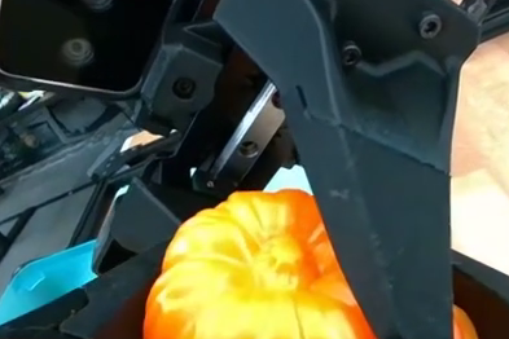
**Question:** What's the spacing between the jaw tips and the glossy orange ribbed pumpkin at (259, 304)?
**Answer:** Looks like 4.3 cm.

